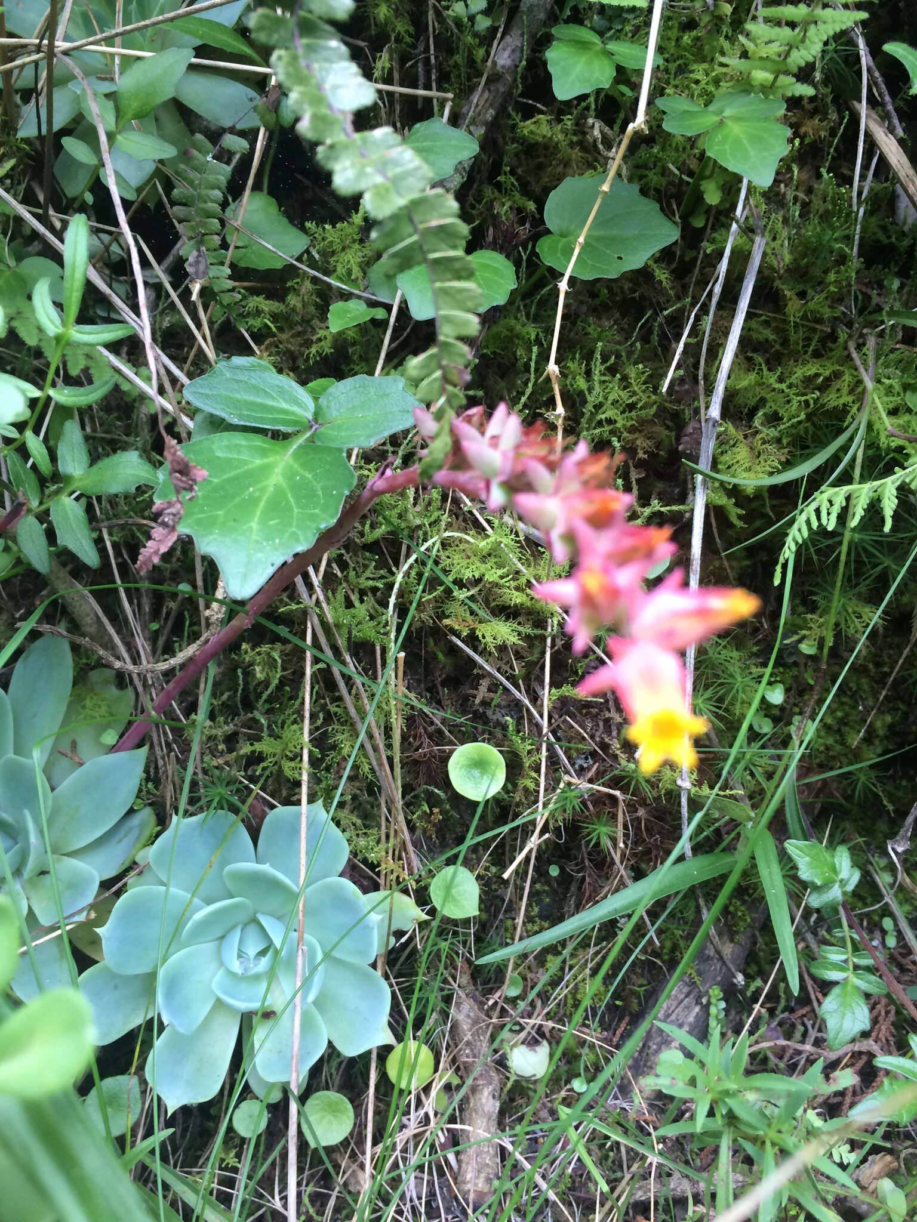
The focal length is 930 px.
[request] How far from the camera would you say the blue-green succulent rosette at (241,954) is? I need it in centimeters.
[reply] 29.1 centimeters, roughly.
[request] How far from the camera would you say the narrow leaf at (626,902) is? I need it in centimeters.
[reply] 28.9 centimeters, roughly.
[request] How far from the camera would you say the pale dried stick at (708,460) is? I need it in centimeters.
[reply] 32.5 centimeters, roughly.
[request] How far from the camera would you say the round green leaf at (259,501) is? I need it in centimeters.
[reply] 24.6 centimeters, roughly.
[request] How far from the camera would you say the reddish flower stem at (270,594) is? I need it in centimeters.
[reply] 26.8 centimeters, roughly.
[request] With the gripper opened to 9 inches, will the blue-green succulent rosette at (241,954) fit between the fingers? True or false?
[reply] true
